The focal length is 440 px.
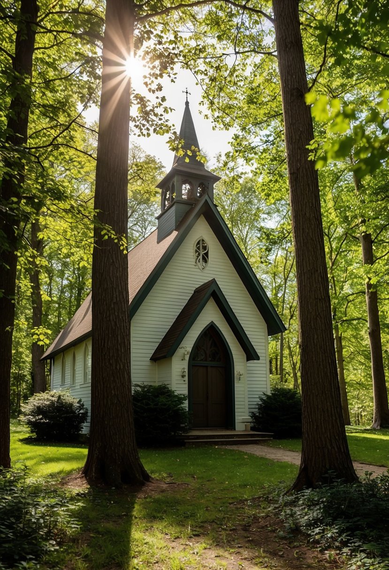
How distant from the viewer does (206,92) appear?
1118 cm

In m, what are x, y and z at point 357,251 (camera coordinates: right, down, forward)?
(9.19, -1.86, 24.55)

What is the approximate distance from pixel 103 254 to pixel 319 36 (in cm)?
556

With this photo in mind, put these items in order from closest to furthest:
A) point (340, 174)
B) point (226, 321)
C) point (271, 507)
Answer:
point (271, 507) → point (226, 321) → point (340, 174)

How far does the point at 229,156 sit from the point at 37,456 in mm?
8913

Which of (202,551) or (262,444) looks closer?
(202,551)

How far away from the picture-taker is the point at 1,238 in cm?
592

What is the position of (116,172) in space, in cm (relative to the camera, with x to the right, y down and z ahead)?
(-145, -208, 806)

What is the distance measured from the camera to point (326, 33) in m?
2.95

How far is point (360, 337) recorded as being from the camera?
97.1ft

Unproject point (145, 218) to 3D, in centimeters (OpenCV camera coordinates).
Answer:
(-388, -523, 3434)

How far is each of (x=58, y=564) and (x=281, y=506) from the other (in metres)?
3.04

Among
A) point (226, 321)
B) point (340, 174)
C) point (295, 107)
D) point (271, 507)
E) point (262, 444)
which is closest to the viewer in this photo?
point (271, 507)

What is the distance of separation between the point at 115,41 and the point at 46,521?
7977 millimetres

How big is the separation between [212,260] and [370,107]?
15264mm

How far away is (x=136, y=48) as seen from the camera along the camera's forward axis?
1006cm

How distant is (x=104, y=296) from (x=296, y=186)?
146 inches

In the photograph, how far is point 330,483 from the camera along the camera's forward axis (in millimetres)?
5688

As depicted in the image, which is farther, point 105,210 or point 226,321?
point 226,321

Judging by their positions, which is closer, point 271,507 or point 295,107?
point 271,507

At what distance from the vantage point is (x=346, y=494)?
16.3ft

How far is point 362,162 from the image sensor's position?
7.22 feet

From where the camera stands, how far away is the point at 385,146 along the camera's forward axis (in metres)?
2.19
